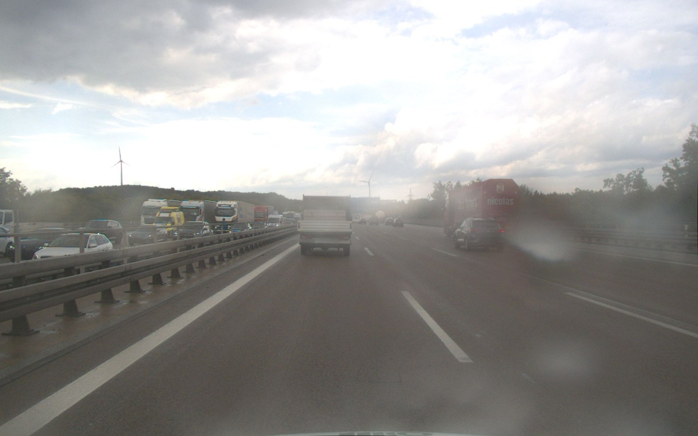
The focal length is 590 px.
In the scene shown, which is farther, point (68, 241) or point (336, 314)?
point (68, 241)

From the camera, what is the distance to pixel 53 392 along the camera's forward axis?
4811 millimetres

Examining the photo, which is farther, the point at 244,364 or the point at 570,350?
the point at 570,350

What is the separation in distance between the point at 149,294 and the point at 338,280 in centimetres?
457

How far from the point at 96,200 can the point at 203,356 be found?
75.7 metres

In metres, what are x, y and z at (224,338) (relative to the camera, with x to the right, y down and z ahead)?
(-1.59, 1.45, 7.17)

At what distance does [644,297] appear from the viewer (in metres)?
11.3

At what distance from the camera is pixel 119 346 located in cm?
652

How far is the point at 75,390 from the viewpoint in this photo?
4.95 meters

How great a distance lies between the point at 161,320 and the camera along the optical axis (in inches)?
319

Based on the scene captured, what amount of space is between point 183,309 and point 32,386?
4.28 metres

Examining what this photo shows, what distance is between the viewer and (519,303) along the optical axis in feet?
34.1

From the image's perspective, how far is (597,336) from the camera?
7505 millimetres

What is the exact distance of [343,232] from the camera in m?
20.8

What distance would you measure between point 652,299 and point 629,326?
3215mm

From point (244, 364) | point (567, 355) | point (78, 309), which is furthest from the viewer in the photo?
point (78, 309)

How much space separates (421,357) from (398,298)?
14.9 feet

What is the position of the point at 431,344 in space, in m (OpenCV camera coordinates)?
(0.91, 1.47, 6.95)

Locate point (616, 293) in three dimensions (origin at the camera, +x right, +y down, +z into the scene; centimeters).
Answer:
(529, 152, 1187)

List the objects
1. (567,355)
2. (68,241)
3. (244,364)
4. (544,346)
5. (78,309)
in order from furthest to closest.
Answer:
(68,241)
(78,309)
(544,346)
(567,355)
(244,364)

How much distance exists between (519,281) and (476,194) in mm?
24318

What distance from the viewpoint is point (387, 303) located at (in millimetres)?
10102

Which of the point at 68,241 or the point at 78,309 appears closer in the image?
the point at 78,309
